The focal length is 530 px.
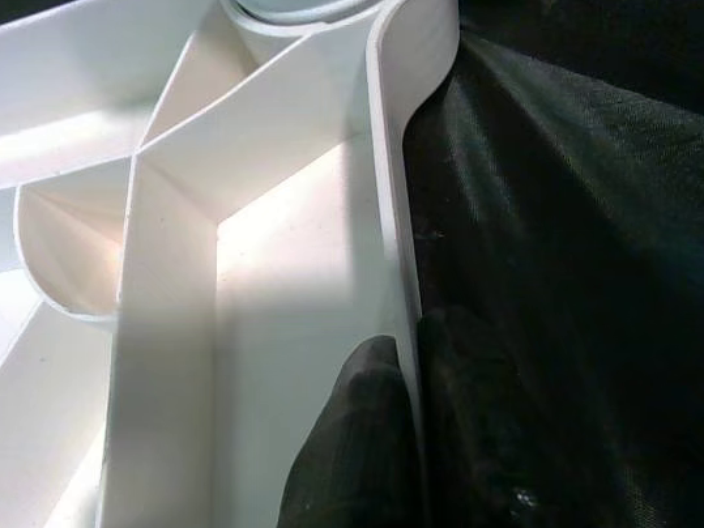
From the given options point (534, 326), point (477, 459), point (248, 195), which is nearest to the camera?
point (477, 459)

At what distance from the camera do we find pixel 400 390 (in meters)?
0.072

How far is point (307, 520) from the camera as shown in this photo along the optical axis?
5.8 centimetres

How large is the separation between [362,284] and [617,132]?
2.83 inches

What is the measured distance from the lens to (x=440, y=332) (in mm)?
80

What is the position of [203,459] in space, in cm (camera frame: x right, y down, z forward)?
(-3.5, 4.6, 12.4)

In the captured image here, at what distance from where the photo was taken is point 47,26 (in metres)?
0.181

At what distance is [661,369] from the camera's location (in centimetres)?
10.7

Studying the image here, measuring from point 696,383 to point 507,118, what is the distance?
76 millimetres

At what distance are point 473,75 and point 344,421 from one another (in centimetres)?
11.1

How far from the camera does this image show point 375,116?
106mm

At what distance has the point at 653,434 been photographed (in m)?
0.102

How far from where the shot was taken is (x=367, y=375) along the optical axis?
0.073m

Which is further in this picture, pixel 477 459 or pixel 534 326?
pixel 534 326

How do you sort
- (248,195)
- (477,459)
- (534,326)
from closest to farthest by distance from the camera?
(477,459), (534,326), (248,195)

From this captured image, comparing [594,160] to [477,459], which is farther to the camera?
[594,160]

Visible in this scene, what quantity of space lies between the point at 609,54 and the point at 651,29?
0.011 metres

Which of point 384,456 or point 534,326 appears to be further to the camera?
point 534,326

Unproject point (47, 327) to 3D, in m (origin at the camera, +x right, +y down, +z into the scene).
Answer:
(-0.081, 0.017, 0.141)

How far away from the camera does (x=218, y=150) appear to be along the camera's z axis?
0.472ft

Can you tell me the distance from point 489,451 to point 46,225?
0.135 meters

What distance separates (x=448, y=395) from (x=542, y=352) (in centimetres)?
5.5

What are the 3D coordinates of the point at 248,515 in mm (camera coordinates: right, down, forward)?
(-23, 57, 118)
